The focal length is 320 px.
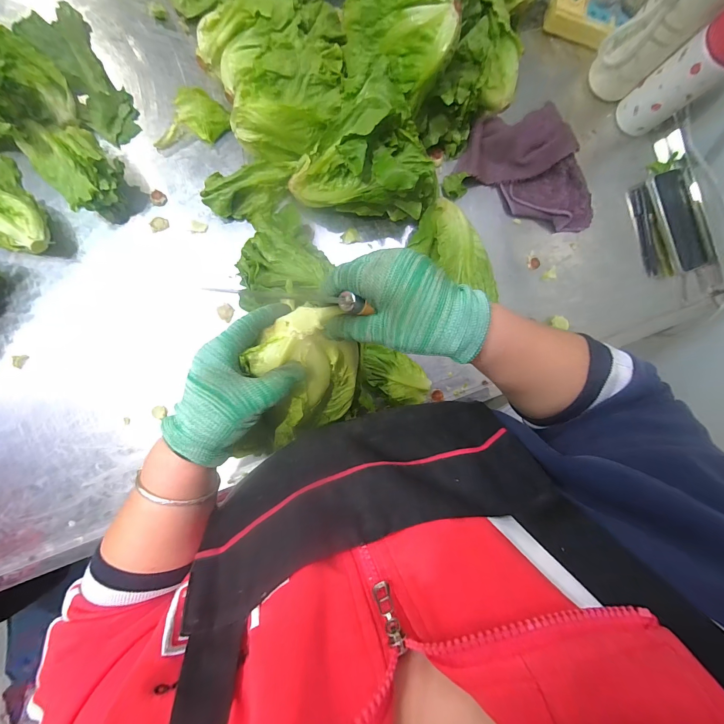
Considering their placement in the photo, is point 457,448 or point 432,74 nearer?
point 457,448

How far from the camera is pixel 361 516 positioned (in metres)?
0.211

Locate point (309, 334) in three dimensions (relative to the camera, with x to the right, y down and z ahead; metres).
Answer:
(-0.040, -0.021, 0.246)

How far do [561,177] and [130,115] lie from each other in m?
0.611

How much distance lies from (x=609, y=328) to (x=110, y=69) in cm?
80.1

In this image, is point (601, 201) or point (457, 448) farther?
point (601, 201)

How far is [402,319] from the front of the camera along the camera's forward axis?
22.3 cm

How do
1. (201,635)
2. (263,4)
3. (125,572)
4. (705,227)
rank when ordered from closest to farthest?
(201,635) < (125,572) < (263,4) < (705,227)

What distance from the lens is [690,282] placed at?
56.7 centimetres

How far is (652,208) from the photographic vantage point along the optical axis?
51.6 centimetres

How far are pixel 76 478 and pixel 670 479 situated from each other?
1.998 feet

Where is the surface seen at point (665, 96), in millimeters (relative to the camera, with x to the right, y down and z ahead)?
(422, -369, 450)

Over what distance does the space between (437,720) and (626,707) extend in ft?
0.238

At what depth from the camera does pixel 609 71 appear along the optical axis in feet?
1.565

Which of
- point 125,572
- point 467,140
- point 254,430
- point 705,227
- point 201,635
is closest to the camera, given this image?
point 201,635

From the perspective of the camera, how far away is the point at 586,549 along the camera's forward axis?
0.560 feet

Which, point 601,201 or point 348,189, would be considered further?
point 601,201

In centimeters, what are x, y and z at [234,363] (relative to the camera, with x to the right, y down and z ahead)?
(-9.8, 0.2, 24.8)

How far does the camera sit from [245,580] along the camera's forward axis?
19.8 centimetres

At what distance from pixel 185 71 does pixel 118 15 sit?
4.15 inches

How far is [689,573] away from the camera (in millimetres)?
150

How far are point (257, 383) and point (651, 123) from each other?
0.695 meters

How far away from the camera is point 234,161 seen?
449mm
